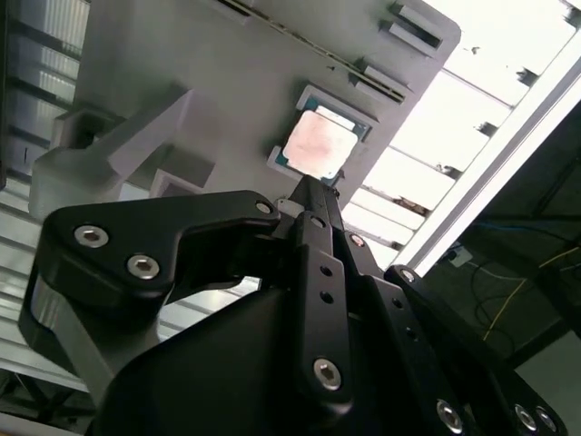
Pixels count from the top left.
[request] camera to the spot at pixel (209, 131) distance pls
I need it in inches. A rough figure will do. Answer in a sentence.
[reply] The depth of the spot at pixel (209, 131) is 10 inches.
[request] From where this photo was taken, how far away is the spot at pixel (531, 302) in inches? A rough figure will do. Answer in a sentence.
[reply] Measured from the camera, the spot at pixel (531, 302) is 56 inches away.
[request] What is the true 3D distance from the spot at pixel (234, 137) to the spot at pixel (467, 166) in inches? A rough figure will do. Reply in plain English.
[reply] Straight-line distance, the spot at pixel (234, 137) to the spot at pixel (467, 166): 7 inches.
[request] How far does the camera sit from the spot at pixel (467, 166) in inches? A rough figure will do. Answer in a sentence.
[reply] The distance from the camera to the spot at pixel (467, 166) is 11 inches.
